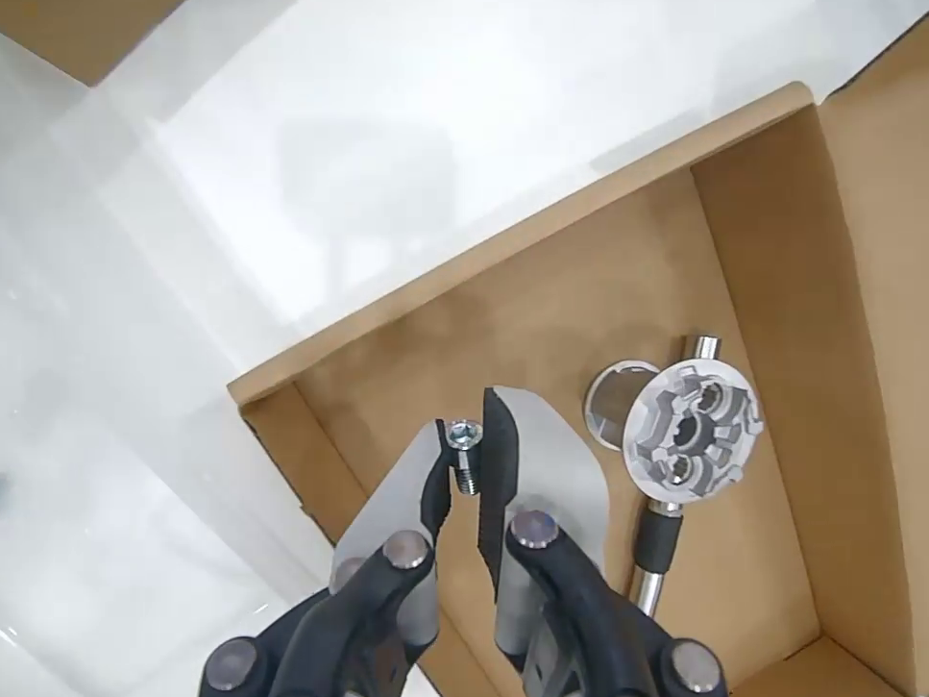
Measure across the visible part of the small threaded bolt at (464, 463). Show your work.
Actual size ≈ 1.9 cm
Edge pixels: (464, 419), (464, 494)
Apparent size = 494 - 419 = 75 px
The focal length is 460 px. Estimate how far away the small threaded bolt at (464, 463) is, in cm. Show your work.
Distance from the camera = focal length × actual size / apparent size = 460 × 1.9 / 75 = 11.7 cm
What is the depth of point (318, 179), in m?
0.19
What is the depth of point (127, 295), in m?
0.18
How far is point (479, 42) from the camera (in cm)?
18.5
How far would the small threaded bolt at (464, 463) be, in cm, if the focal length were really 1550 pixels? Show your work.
Distance from the camera = focal length × actual size / apparent size = 1550 × 1.9 / 75 = 39.3 cm
